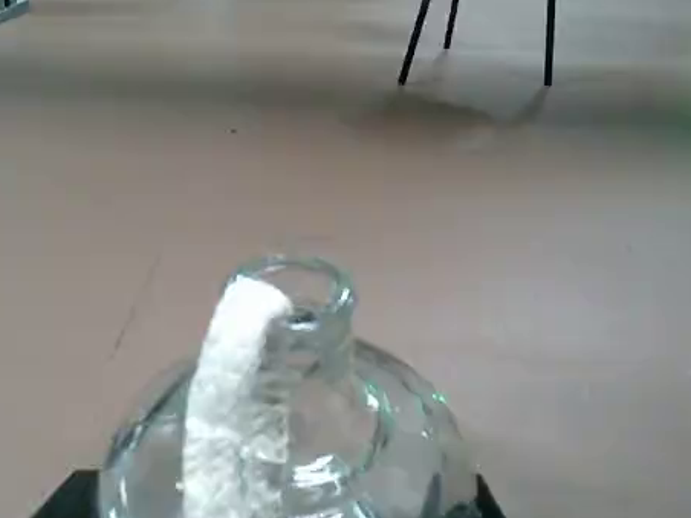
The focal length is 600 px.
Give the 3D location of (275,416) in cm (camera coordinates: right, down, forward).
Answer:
(-1.3, 2.9, 10.8)

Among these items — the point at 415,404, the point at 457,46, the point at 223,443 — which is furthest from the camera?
the point at 457,46

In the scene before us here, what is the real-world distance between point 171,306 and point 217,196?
89mm

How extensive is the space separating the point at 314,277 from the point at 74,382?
0.099 m

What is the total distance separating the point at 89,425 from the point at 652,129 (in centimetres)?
39.4

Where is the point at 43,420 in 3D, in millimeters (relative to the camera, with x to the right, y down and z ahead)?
(-96, 52, 181)

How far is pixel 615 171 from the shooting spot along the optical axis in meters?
0.355

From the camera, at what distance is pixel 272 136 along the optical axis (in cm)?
36.7

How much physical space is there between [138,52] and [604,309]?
414mm

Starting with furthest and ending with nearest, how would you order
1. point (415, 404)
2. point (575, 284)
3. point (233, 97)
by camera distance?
point (233, 97), point (575, 284), point (415, 404)

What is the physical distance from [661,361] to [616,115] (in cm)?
25.9

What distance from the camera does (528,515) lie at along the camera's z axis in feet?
0.549

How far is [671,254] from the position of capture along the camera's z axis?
0.938ft

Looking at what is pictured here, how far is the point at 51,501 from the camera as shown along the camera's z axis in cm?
11.6

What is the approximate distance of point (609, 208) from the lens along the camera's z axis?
1.045 feet

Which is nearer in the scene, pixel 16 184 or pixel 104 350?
pixel 104 350

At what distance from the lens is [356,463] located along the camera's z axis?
0.110 m

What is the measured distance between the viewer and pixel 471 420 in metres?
0.194

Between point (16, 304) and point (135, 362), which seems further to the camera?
point (16, 304)

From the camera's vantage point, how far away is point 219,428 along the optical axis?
0.103 metres

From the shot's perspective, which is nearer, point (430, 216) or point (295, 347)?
point (295, 347)

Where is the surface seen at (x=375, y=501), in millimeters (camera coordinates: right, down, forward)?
(5, 45, 108)
